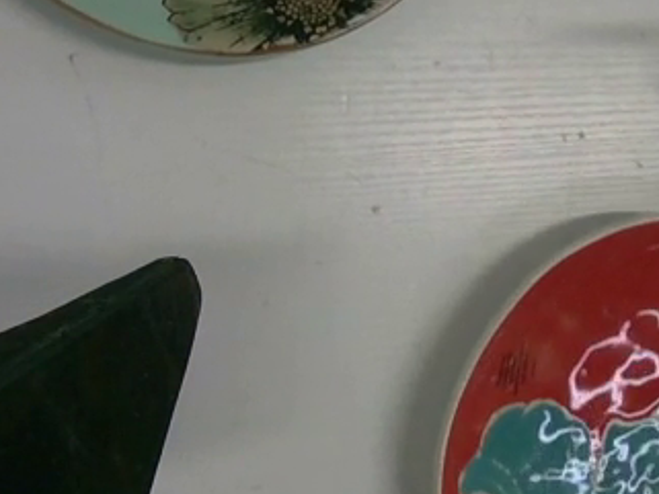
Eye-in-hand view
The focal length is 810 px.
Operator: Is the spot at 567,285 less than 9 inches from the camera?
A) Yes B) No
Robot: B
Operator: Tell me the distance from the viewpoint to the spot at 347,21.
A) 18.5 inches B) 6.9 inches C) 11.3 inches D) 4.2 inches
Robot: C
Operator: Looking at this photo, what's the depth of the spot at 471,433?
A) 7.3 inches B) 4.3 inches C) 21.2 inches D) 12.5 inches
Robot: D
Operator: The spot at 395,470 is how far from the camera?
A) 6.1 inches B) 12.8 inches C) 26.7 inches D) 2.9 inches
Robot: B
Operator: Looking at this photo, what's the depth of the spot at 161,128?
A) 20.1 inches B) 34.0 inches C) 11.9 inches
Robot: C
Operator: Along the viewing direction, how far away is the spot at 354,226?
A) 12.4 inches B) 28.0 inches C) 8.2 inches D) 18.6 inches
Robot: A
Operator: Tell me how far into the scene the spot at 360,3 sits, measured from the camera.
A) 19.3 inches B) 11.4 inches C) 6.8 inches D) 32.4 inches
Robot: B
